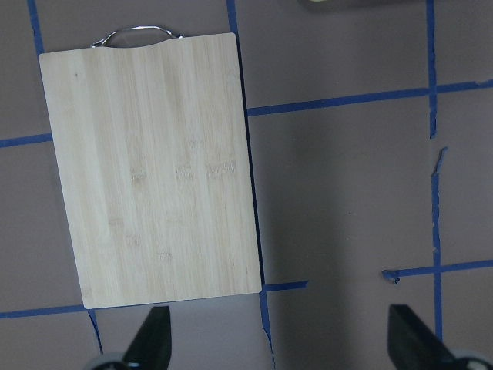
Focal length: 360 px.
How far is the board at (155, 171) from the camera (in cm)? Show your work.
Physical span ≈ 24.2 cm
Edge pixels: (61, 182), (248, 162)
Span in the image = √((248 - 61)² + (182 - 162)²) = 188 px
Distance = focal length × physical span / span in the image = 360 × 24.2 / 188 = 46.3 cm
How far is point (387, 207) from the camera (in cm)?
47.3
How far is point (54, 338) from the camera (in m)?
0.506
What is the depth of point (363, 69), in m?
0.445
